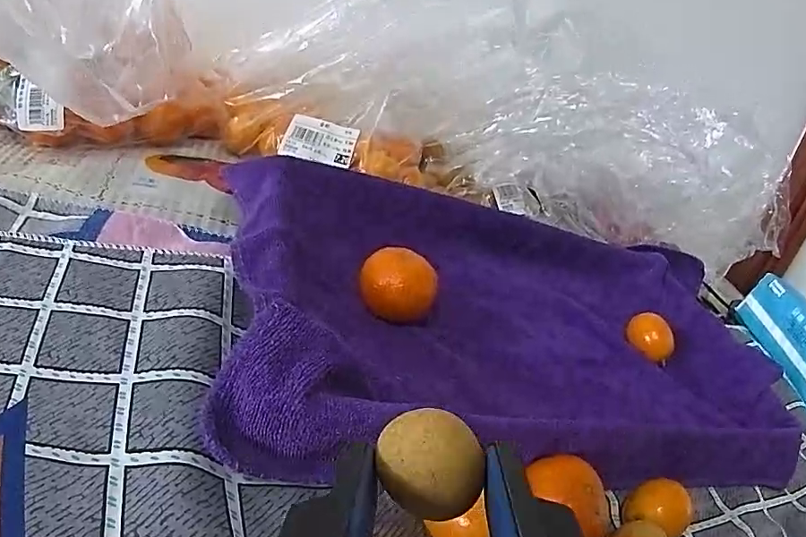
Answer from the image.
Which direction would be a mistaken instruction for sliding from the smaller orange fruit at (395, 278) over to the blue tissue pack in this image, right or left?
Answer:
left
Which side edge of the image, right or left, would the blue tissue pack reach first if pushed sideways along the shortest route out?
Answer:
right
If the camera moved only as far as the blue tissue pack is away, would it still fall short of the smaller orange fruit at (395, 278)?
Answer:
no
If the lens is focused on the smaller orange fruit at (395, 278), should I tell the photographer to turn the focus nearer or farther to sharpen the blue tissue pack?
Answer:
farther
